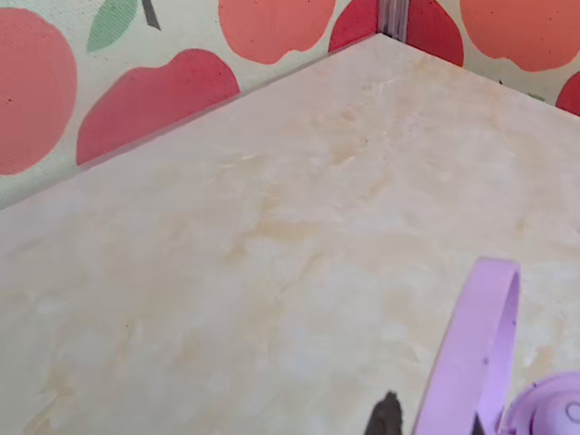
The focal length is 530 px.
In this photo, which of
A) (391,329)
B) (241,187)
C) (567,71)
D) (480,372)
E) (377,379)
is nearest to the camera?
(480,372)

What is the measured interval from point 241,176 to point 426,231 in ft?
0.569

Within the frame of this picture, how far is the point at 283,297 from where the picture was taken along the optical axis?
407mm

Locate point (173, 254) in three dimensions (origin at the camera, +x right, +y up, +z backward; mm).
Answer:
(-81, -22, -443)

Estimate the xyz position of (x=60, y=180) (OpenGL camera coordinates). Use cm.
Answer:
(-18.4, 3.5, -51.2)

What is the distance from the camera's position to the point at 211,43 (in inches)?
23.75

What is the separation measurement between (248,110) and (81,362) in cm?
28.7

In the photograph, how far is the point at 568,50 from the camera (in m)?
0.603

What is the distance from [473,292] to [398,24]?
0.739 meters

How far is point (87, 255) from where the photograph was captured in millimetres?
448

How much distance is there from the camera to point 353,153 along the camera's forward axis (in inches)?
20.81

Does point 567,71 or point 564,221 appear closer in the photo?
point 564,221

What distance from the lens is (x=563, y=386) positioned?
12.5 centimetres

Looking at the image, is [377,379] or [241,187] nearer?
[377,379]

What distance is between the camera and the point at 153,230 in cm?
46.3

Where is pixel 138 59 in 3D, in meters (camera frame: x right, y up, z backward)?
(-0.143, 0.148, -0.557)

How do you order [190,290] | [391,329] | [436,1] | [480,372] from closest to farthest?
[480,372] → [391,329] → [190,290] → [436,1]

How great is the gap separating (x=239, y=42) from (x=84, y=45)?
17.0 cm

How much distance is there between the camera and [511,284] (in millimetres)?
102

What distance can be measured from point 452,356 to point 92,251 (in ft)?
1.294

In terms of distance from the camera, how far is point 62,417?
1.176ft

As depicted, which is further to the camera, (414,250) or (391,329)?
(414,250)

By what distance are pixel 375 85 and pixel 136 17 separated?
0.262 m
